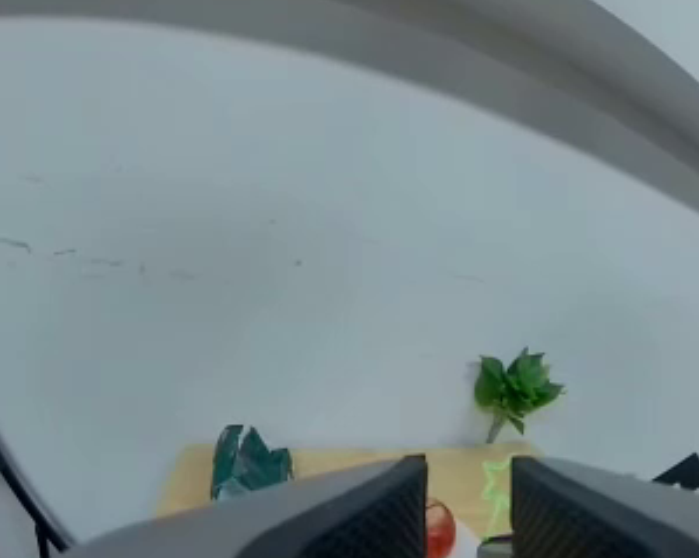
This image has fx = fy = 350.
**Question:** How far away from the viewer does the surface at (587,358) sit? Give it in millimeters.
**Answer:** 607 mm

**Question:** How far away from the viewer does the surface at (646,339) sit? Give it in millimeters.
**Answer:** 615 mm

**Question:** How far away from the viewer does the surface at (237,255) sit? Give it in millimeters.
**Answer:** 542 mm

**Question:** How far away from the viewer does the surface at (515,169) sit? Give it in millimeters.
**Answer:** 544 mm

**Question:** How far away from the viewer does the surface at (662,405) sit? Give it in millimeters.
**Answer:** 649 mm

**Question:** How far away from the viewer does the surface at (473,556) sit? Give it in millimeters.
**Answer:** 342 mm

